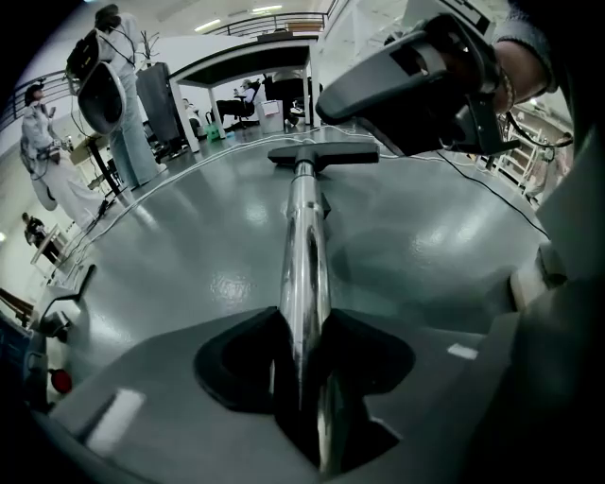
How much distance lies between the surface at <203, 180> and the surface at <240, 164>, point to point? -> 13.5 centimeters.
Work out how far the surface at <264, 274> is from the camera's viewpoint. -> 14.9 centimeters.
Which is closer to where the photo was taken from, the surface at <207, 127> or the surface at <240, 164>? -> The surface at <240, 164>.
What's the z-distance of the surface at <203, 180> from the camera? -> 38.3 centimeters.
